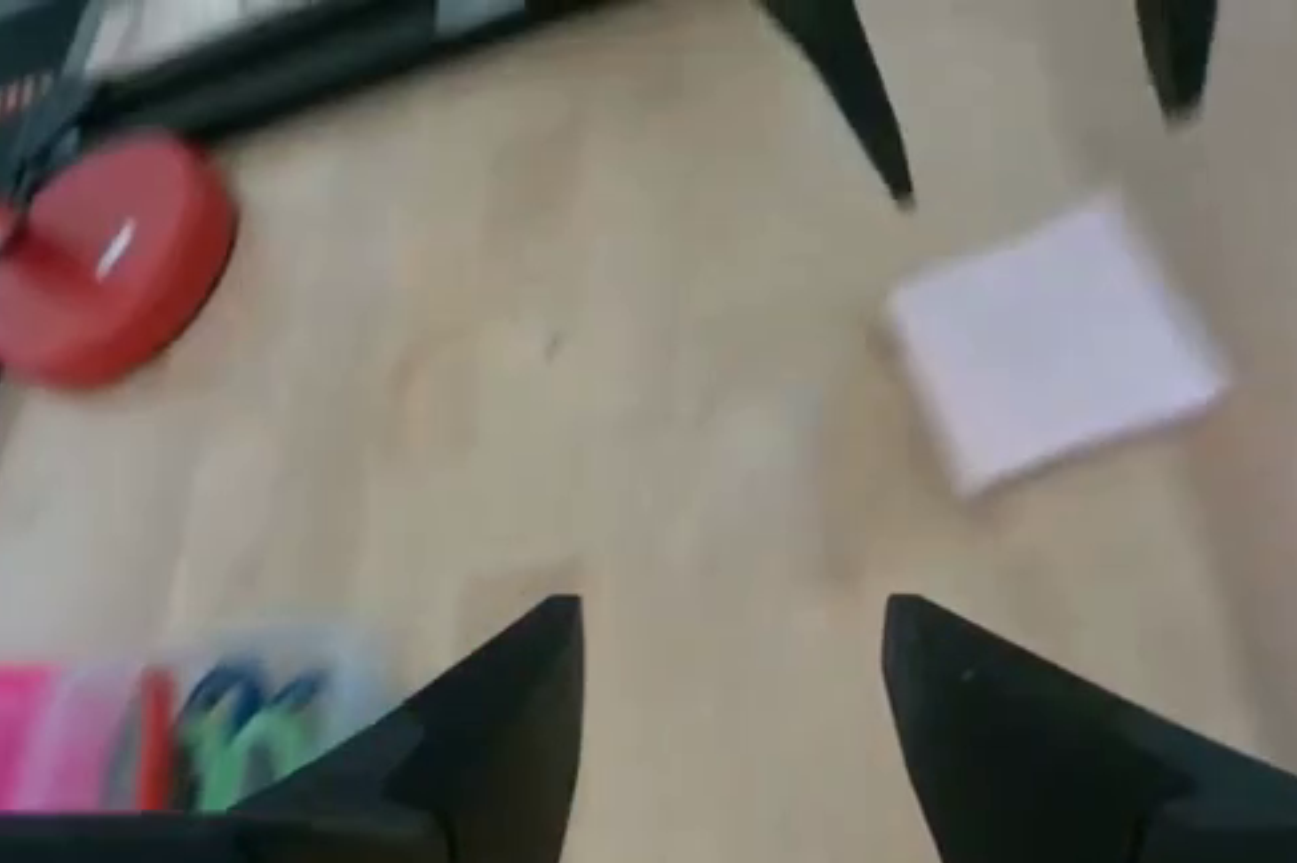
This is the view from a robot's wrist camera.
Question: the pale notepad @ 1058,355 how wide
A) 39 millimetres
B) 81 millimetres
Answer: B)

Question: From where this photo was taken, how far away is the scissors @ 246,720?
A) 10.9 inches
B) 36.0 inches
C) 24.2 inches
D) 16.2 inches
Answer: A)

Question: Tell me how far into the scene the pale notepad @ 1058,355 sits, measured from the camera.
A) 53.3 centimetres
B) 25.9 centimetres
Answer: B)

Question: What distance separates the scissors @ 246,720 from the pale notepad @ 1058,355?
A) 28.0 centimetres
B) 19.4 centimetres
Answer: A)

